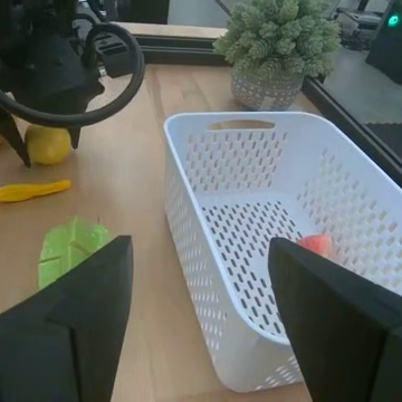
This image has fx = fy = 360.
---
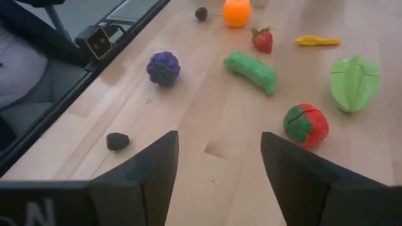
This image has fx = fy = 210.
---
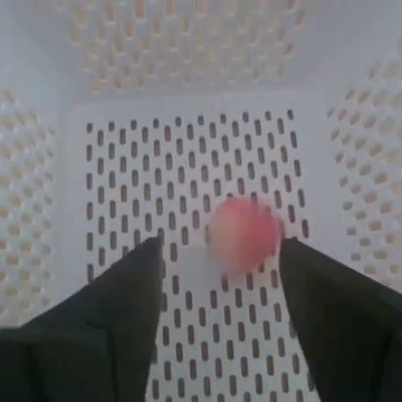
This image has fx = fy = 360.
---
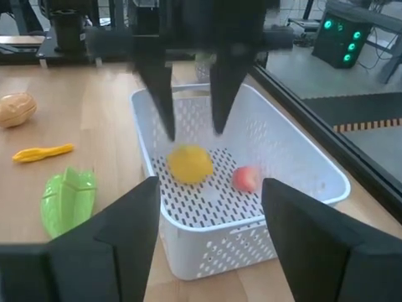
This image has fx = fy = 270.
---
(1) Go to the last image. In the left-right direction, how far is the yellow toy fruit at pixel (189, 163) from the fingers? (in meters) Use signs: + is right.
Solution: -0.005
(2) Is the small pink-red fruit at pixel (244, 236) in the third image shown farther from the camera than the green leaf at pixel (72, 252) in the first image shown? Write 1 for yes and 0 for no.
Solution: 0
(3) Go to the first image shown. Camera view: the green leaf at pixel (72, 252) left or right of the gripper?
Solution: left
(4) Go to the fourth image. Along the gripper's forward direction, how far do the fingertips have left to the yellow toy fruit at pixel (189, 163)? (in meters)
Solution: 0.177
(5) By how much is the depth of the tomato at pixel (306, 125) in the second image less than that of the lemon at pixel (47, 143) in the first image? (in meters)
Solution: 0.137
